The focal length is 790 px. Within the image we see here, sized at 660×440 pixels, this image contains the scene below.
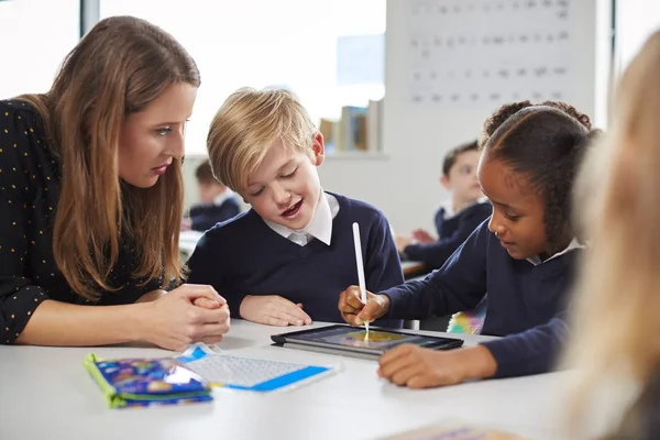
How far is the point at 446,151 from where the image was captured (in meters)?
4.83

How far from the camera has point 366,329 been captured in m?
1.46

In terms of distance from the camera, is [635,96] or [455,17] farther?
[455,17]

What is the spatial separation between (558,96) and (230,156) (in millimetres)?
3354

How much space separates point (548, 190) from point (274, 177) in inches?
25.2

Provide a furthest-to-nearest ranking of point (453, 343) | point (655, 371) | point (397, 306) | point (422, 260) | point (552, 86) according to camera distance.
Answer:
point (552, 86), point (422, 260), point (397, 306), point (453, 343), point (655, 371)

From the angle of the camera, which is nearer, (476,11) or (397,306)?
(397,306)

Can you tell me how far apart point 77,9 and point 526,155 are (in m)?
4.78

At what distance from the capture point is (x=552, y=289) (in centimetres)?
146

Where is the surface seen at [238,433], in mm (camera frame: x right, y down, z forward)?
(-100, 232, 854)

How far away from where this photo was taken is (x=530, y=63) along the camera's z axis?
476cm

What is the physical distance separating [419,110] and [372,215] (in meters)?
3.10

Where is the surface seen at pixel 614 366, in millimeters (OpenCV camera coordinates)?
(231, 119, 639)

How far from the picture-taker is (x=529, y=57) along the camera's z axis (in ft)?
15.6

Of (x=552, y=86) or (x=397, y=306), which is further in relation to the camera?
(x=552, y=86)

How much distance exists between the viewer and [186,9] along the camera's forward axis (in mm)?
5367

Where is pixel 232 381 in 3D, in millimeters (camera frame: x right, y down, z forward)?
(-132, 219, 1070)

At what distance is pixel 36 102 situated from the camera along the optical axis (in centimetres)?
147

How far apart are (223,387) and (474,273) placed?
770 mm

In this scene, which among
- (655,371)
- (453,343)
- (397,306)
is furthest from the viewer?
(397,306)

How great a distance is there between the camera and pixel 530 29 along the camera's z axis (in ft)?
15.6

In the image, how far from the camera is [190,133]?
17.8 ft

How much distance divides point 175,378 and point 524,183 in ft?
2.26
